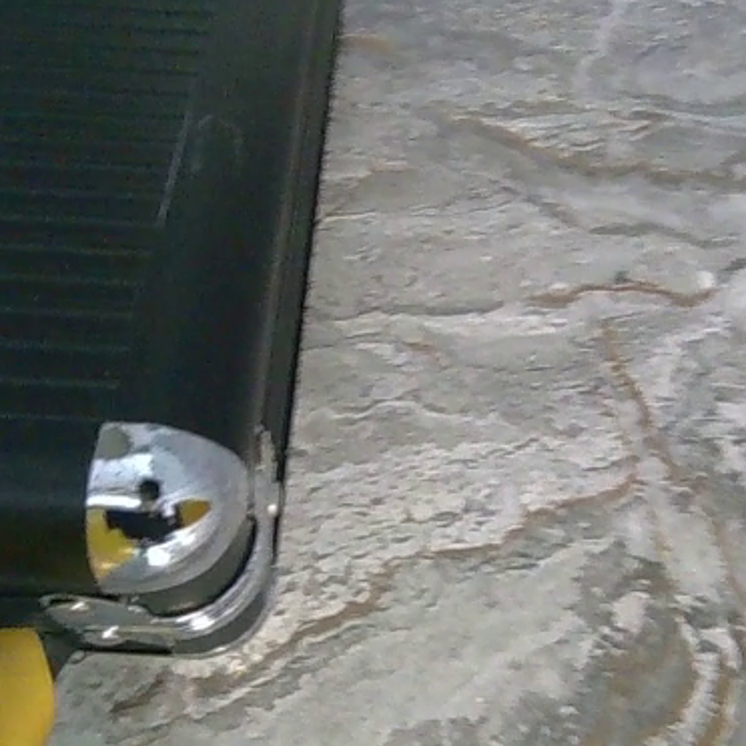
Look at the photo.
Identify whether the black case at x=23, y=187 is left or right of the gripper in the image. left
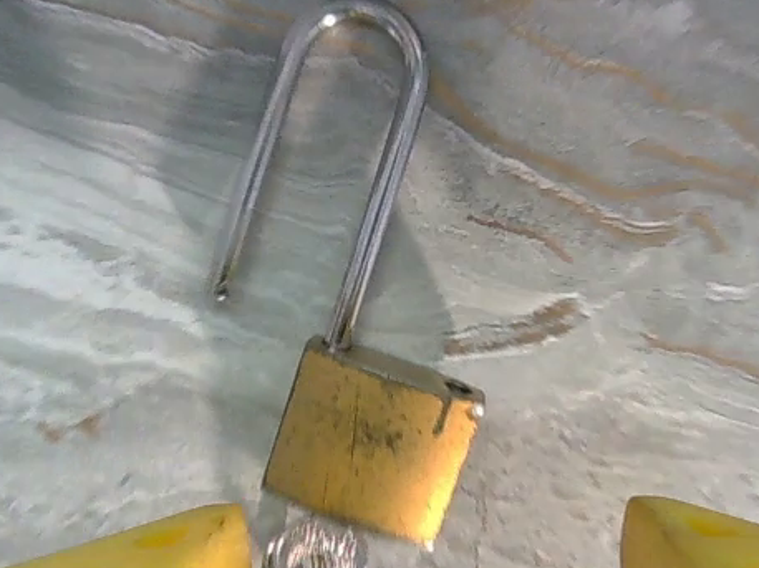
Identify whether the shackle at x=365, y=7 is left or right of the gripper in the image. left
